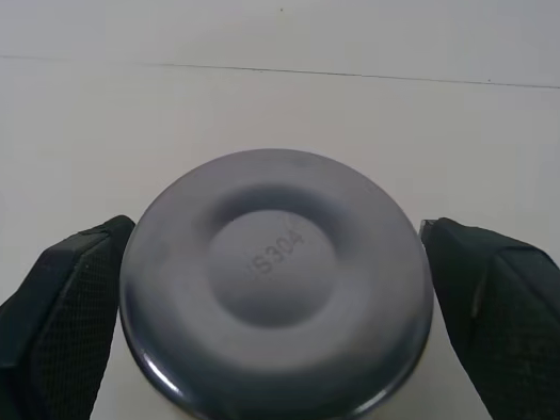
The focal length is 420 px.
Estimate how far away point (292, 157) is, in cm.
7.9
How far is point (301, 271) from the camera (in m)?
0.067
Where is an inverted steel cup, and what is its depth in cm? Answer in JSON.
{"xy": [275, 291], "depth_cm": 6.6}
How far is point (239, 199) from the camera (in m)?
0.074
